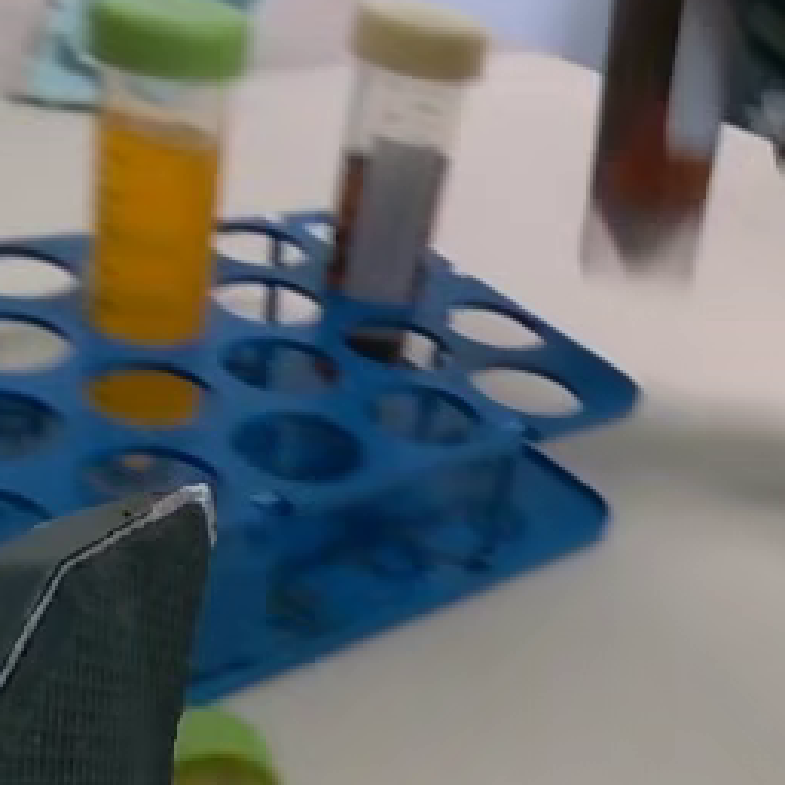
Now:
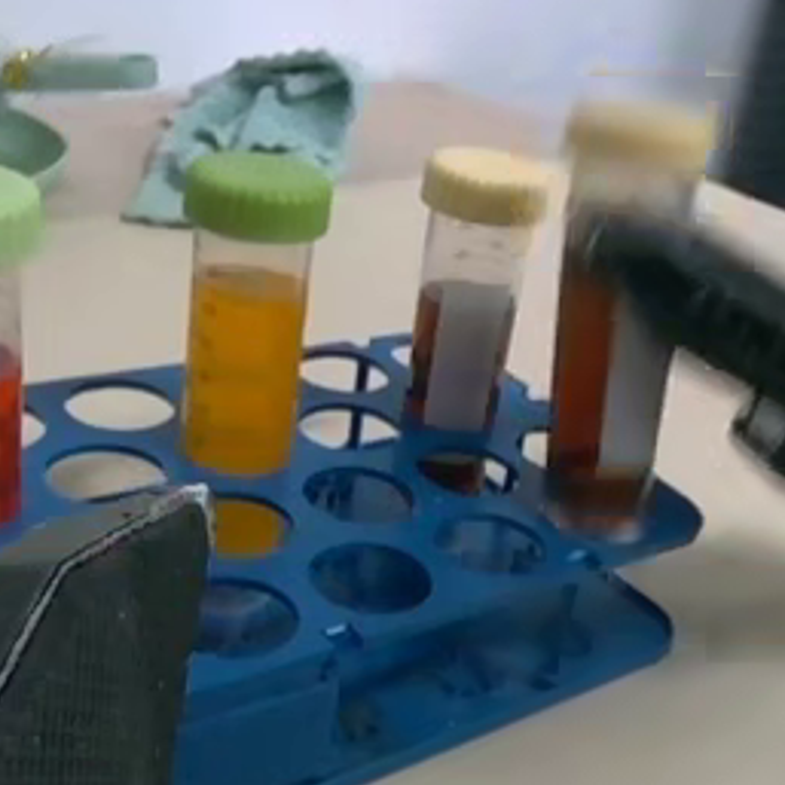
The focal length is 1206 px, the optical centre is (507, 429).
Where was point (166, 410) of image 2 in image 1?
[67, 280]
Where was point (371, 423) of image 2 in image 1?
[289, 296]
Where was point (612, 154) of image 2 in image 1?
moved
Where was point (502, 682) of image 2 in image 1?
[436, 564]
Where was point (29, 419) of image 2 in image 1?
out of view
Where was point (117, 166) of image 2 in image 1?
[1, 45]
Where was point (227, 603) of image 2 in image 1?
[143, 471]
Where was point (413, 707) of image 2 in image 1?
[344, 588]
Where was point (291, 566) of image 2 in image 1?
[213, 435]
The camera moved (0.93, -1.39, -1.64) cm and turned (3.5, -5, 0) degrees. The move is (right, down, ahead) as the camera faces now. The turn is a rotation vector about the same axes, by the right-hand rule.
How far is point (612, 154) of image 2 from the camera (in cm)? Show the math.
In image 1: it moved, so can't triangulate
Estimated depth ~ 27.8 cm
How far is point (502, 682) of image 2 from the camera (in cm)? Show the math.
In image 1: (436, 564)
Lens distortion: small
Corrected for the turn = (436, 564) rotated by (-3.5, 5, 0) degrees = (541, 639)
Parallax in y = 639 - 682 = -43 px
Pixels from centre = 639 - 429 = 210 px
Depth = (focal length * move down - pixels from centre * move ahead) / parallax = (1206 * (-1.39) - 210 * (-1.64)) / (-43) = (-1676.34 - (-344.4)) / (-43) = -1331.94 / (-43) = 31.0 cm
